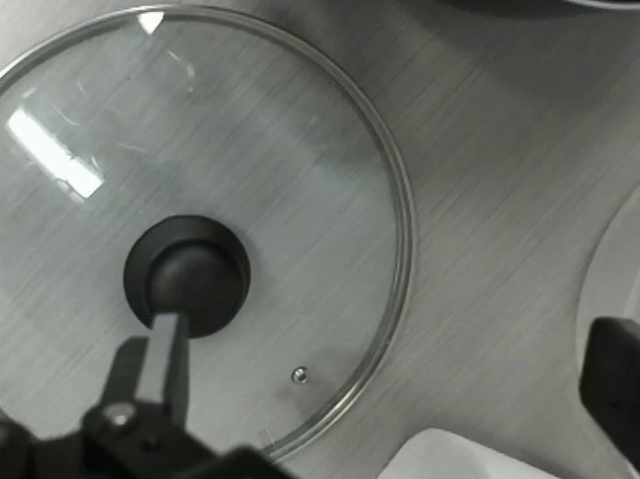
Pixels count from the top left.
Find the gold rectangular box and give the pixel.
not in frame
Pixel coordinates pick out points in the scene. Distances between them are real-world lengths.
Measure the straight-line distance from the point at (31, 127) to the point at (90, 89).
0.033m
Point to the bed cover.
not found
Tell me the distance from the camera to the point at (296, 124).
0.366m
